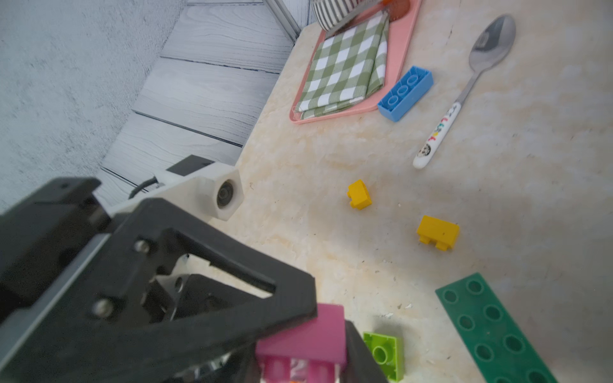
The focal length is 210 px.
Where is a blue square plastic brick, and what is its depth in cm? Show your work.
Position in the image: (416, 81)
Endpoints: (396, 83), (415, 102)
Apparent size = √((415 − 396)² + (102 − 83)²) = 27 px
Physical size ≈ 3.6 cm
Distance from the camera = focal length × physical size / apparent size = 210 × 3.6 / 27 = 28.0 cm
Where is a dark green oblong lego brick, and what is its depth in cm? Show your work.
Position in the image: (507, 359)
Endpoints: (471, 354), (515, 323)
Apparent size = √((515 − 471)² + (354 − 323)²) = 54 px
Physical size ≈ 3.1 cm
Distance from the camera = focal length × physical size / apparent size = 210 × 3.1 / 54 = 12.1 cm
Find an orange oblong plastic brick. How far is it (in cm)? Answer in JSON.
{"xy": [435, 229], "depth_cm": 20.8}
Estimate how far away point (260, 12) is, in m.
0.561
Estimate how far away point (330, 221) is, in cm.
30.4
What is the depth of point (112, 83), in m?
0.449
